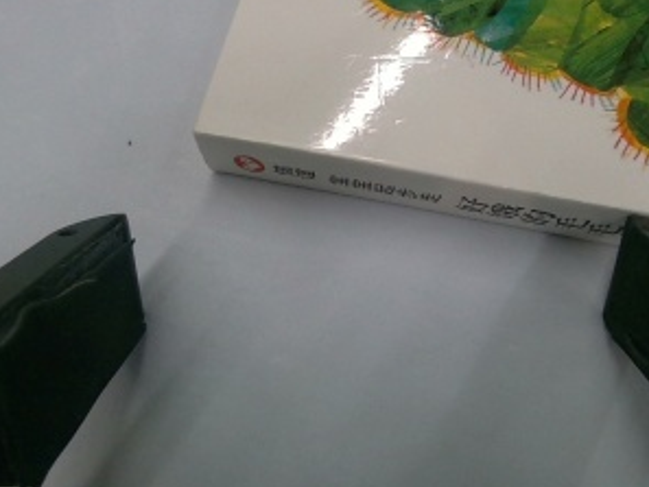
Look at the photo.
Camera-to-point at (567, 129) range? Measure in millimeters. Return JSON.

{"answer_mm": 89}

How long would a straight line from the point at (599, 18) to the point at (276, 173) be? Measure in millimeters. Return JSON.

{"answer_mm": 76}

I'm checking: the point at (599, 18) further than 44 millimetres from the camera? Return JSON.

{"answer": true}

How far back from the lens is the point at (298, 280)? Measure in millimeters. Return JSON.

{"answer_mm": 96}

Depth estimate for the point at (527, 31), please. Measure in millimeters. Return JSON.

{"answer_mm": 97}

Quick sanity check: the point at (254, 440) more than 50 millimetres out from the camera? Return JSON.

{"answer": true}

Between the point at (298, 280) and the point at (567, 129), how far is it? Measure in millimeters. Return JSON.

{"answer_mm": 60}

